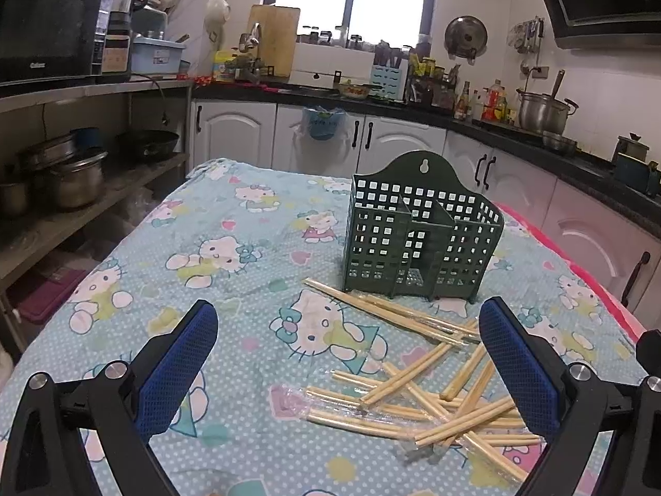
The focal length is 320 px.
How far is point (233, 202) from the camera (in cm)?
55.1
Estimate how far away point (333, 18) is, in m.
1.80
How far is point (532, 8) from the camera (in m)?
1.43
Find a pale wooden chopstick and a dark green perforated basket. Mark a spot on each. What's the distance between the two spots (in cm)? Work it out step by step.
Pale wooden chopstick: at (368, 308), depth ≈ 33.3 cm
Dark green perforated basket: at (420, 235), depth ≈ 36.8 cm
Offset across the image ≈ 9.9 cm
Depth offset = 36.8 − 33.3 = 3.5 cm
Straight-line distance = √(offset across the image² + depth offset²) = √(9.9² + 3.5²) = 10.5 cm
